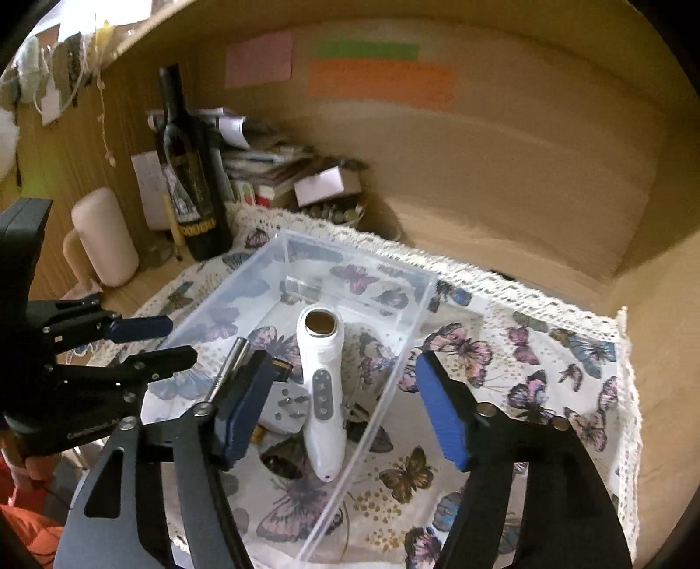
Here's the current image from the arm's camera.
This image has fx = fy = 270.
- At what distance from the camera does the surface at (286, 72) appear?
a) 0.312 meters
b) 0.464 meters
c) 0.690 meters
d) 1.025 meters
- a) 0.312 meters
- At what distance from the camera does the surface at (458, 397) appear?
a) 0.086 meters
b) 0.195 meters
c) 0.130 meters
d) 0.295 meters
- a) 0.086 meters
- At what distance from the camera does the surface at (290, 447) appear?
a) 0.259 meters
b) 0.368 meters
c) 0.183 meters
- c) 0.183 meters
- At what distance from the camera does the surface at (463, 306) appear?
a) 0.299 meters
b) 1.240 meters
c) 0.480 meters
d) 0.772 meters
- a) 0.299 meters
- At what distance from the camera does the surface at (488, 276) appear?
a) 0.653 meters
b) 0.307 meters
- b) 0.307 meters
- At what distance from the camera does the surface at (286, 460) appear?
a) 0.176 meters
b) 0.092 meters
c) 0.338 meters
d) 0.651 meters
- a) 0.176 meters
